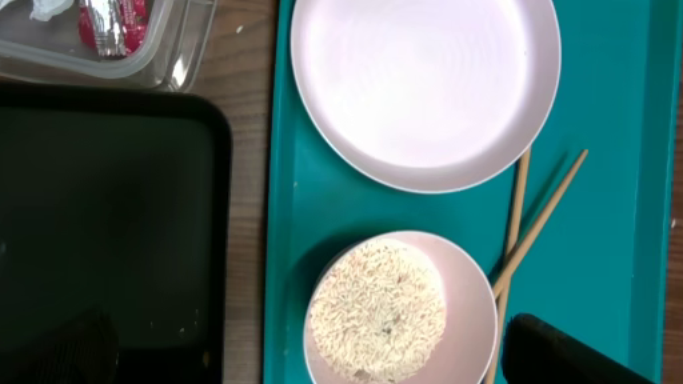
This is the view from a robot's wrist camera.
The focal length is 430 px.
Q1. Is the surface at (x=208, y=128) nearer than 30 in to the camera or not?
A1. Yes.

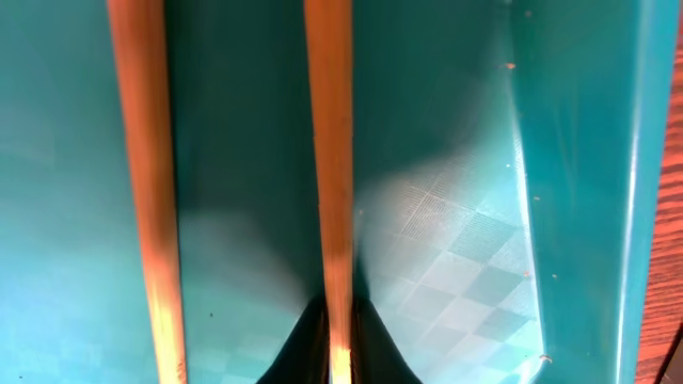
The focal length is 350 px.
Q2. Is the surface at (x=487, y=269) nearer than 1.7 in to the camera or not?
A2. No.

